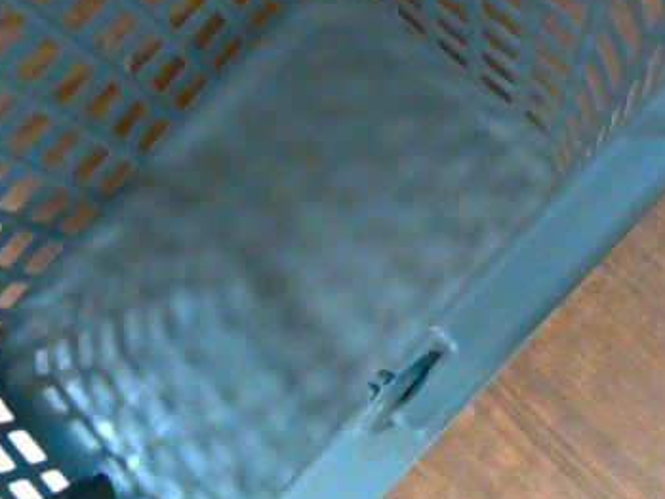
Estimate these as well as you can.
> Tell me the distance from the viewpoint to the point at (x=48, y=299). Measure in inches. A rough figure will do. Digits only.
18
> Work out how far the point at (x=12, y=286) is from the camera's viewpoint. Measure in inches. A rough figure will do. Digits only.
17
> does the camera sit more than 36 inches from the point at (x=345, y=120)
no
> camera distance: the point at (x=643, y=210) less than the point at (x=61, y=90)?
yes
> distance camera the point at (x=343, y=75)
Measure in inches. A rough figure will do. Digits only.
17
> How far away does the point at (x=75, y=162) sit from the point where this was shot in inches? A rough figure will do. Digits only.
16
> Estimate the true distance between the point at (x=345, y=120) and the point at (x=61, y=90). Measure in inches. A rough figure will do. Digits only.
6
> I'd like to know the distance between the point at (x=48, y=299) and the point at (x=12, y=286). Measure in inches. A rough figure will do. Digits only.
1
